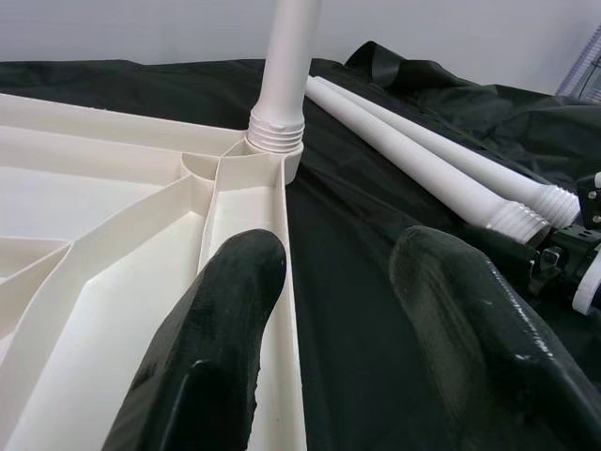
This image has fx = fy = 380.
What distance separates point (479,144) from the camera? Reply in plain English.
Roughly 57.6 centimetres.

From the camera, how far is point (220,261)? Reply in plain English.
8.1 centimetres or so.

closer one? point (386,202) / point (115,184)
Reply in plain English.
Point (115,184) is closest.

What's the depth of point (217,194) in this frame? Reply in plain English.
Maybe 28.7 centimetres.

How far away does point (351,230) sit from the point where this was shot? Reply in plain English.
32.6 centimetres from the camera.

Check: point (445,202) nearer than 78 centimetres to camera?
Yep

